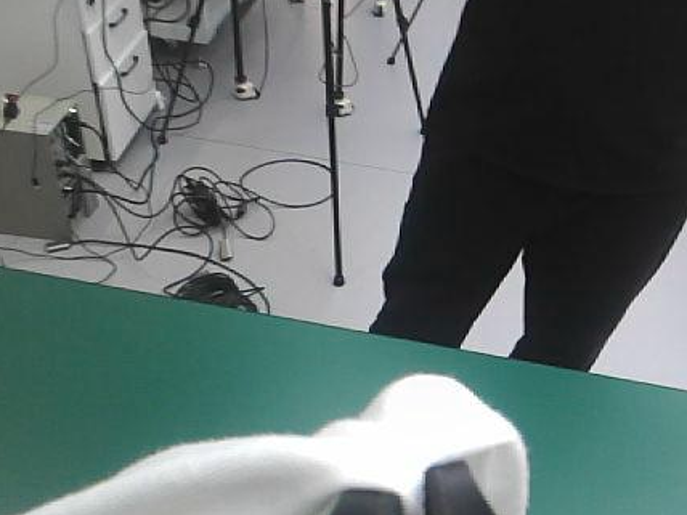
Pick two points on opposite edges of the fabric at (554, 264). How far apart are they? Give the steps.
Physical size ~ 35.2 cm
Edge pixels: (399, 234), (644, 282)
Size in the image = sqrt((644 - 399)**2 + (282 - 234)**2) = 250 px
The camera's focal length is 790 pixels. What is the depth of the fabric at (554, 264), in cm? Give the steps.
Distance = focal length * physical size / size in the image = 790 * 35.2 / 250 = 111.2 cm
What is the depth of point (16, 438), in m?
0.70
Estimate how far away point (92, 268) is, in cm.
211.1
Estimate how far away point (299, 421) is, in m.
0.74
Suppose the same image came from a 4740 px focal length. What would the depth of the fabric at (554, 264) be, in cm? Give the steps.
Distance = focal length * physical size / size in the image = 4740 * 35.2 / 250 = 667.4 cm
